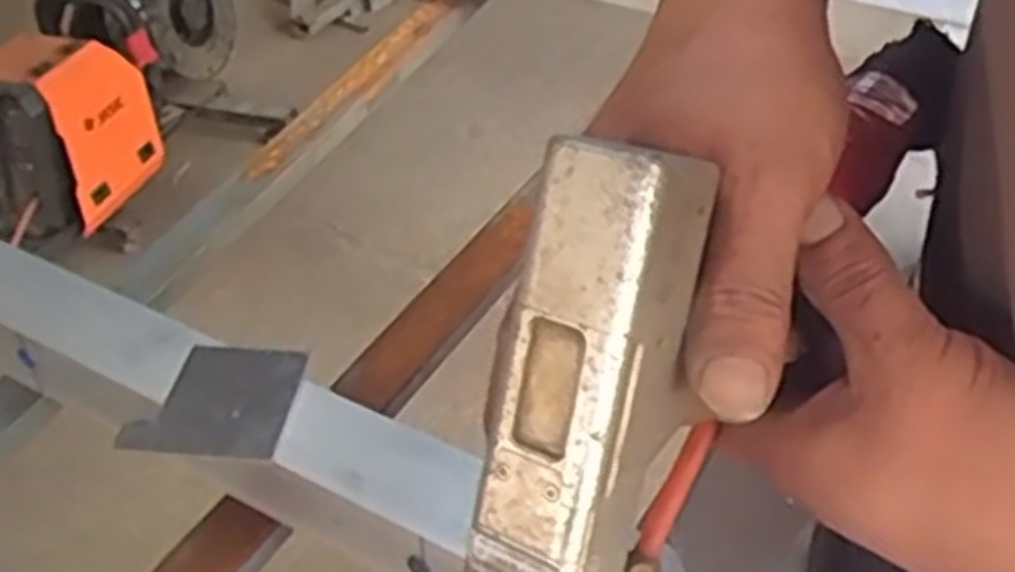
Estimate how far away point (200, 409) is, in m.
0.526
